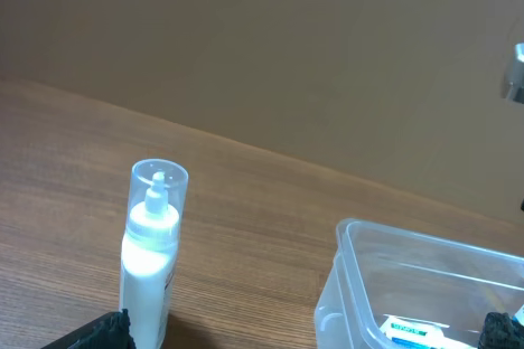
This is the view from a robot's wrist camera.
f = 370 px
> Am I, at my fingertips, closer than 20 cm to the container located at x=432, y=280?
Nope
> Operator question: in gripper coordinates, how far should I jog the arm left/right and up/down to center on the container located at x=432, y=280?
It's 12 cm right and 15 cm down in the gripper's frame.
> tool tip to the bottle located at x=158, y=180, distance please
The bottle is 14 cm away.
